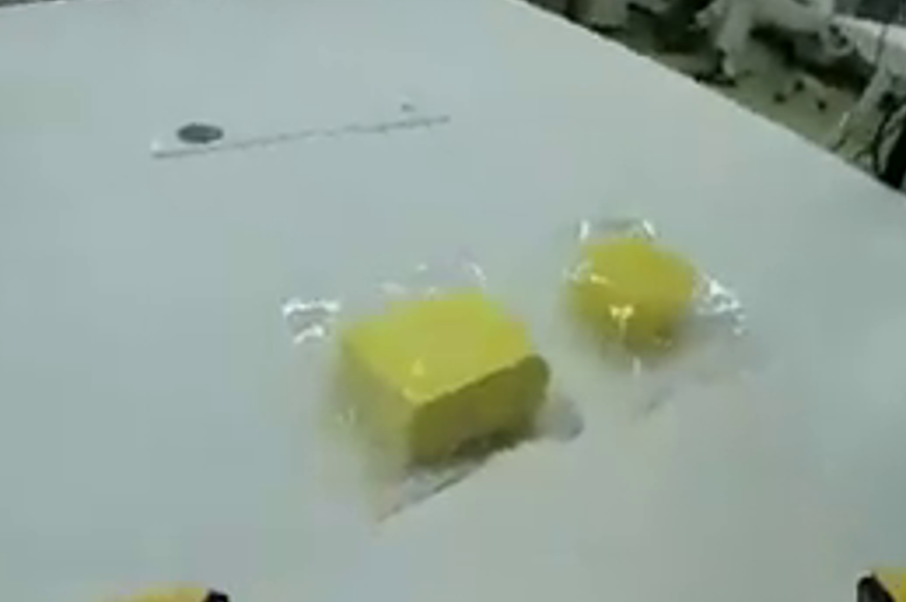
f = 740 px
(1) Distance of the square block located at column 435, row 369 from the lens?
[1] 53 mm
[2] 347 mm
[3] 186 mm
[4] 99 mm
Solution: [2]
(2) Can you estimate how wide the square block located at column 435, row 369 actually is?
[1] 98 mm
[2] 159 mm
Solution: [1]
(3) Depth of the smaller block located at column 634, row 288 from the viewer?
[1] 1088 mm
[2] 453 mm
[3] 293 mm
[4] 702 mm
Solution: [2]
